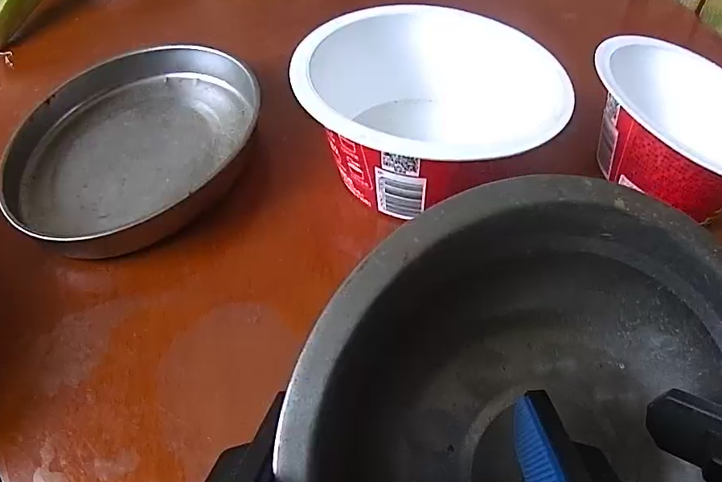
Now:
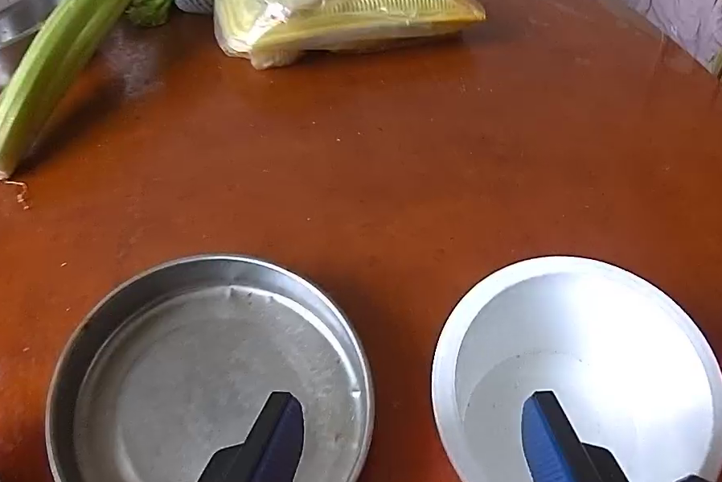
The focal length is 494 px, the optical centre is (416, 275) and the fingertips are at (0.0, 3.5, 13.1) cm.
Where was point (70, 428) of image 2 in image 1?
[18, 180]
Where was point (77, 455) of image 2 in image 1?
[20, 196]
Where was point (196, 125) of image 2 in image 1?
[158, 0]
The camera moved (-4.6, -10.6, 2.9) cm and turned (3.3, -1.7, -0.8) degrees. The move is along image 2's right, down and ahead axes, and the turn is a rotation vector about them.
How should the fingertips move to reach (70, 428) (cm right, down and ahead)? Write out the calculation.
Same point in image 1: (18, 180)
Lens distortion: too large to triangulate
Estimated depth ≈ 16.3 cm
Right of the camera ≈ -14.5 cm
Down from the camera ≈ 6.4 cm
Offset = (right, down, depth) − fingertips = (-14.5, 6.4, 16.3) − (0.0, 3.5, 13.1) = (-14.5, 2.9, 3.2) cm
Between the fingers? no
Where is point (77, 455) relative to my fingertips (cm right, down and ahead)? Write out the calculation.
Same point in image 1: (20, 196)
Lens distortion: too large to triangulate
Estimated depth ≈ 16.0 cm
Right of the camera ≈ -14.1 cm
Down from the camera ≈ 7.5 cm
Offset = (right, down, depth) − fingertips = (-14.1, 7.5, 16.0) − (0.0, 3.5, 13.1) = (-14.1, 4.0, 2.9) cm
Between the fingers? no
